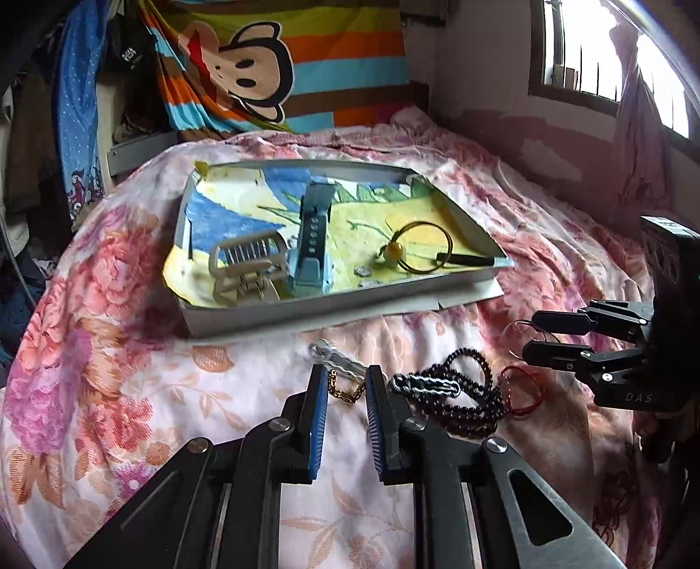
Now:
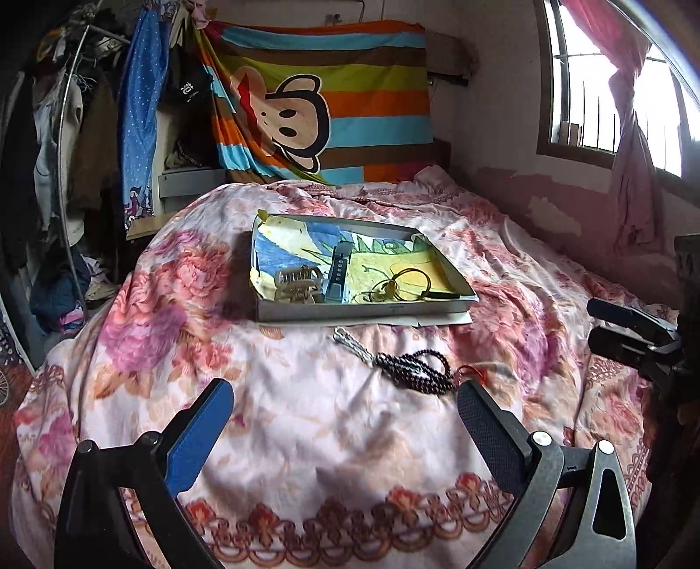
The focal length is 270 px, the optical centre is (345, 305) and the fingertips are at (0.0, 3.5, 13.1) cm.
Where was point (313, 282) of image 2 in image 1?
[271, 262]
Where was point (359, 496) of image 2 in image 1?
out of view
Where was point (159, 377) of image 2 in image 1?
[66, 468]
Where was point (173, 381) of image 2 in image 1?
[81, 478]
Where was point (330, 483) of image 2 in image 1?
out of view
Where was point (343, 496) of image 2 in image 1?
out of view
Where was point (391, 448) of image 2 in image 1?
out of view
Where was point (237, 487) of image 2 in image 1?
out of view
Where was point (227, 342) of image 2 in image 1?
[142, 394]
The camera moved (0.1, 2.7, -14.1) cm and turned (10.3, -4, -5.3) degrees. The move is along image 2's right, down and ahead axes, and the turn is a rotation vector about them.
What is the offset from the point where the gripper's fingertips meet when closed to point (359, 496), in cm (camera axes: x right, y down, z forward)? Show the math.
Same point in image 1: out of view, so can't triangulate
Estimated depth ≈ 14.0 cm
Right of the camera ≈ 0.9 cm
Down from the camera ≈ 12.1 cm
Offset = (right, down, depth) - fingertips = (0.9, 12.1, 14.0) - (0.0, 3.5, 13.1) = (0.9, 8.6, 0.9) cm
Between the fingers? no
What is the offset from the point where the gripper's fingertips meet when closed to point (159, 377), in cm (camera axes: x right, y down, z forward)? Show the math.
Same point in image 1: (66, 468)
Lens distortion: too large to triangulate
Estimated depth ≈ 20.6 cm
Right of the camera ≈ -17.7 cm
Down from the camera ≈ 6.8 cm
Offset = (right, down, depth) - fingertips = (-17.7, 6.8, 20.6) - (0.0, 3.5, 13.1) = (-17.7, 3.3, 7.5) cm
Between the fingers? no
